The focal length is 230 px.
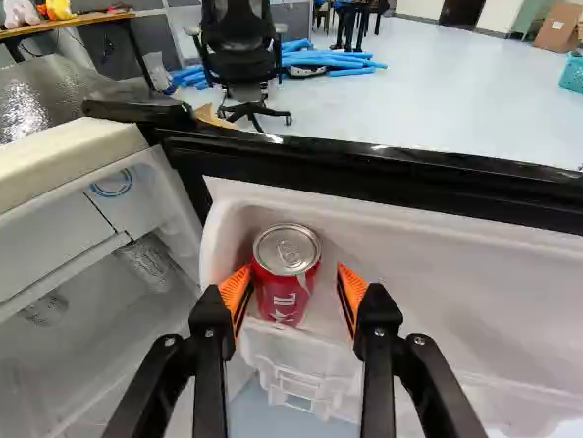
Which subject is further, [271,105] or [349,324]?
[271,105]

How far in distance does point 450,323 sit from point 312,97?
2562mm

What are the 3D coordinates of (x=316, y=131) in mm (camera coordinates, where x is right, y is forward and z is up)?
(201, 1913, 698)

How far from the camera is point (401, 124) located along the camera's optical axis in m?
1.99

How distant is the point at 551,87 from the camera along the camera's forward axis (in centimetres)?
265.2

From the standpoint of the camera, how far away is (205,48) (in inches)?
60.57

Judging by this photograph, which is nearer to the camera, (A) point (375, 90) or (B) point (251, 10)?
(B) point (251, 10)

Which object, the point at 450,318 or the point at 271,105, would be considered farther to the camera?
the point at 271,105

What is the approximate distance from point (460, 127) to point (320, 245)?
2.37 m

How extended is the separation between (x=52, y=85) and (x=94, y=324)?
1.658 ft

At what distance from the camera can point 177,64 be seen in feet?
8.69

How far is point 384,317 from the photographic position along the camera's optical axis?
0.12 metres

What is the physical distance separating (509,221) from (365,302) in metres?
0.10

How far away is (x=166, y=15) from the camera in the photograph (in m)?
2.37

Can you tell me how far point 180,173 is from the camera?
0.663 ft

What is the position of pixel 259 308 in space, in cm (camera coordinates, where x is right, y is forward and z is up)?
(-2.9, 21.3, -8.3)

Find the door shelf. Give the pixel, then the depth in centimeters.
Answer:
(421, 273), 19.0 centimeters

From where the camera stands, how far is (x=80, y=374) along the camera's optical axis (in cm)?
46.1

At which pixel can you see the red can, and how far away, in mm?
(286, 273), 169 mm
